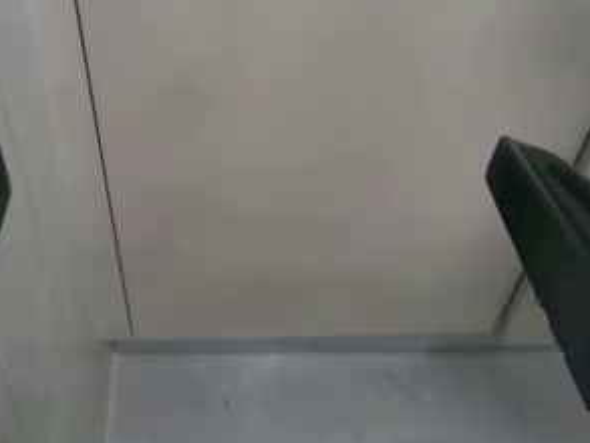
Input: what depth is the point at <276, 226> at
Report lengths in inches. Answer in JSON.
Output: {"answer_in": 23.7}
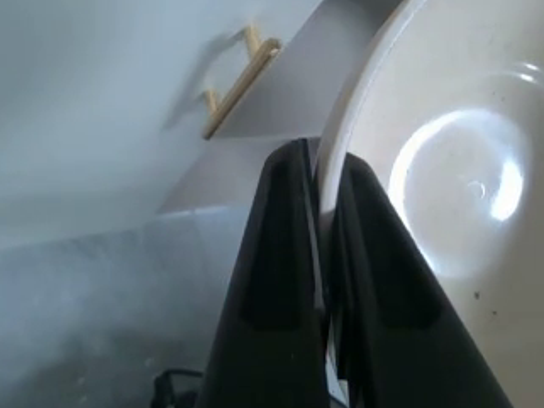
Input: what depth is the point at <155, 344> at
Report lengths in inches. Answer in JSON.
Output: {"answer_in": 36.5}
